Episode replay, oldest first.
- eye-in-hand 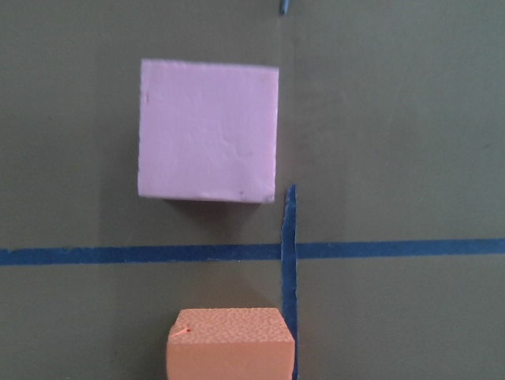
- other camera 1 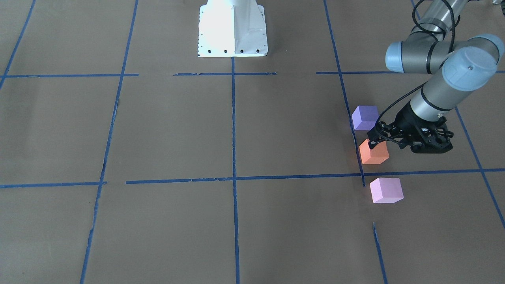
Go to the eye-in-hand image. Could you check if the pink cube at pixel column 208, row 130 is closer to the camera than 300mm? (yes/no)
Yes.
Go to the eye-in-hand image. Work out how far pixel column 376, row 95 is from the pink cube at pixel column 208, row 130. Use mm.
126
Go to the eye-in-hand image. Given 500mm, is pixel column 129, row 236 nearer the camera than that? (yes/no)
Yes.
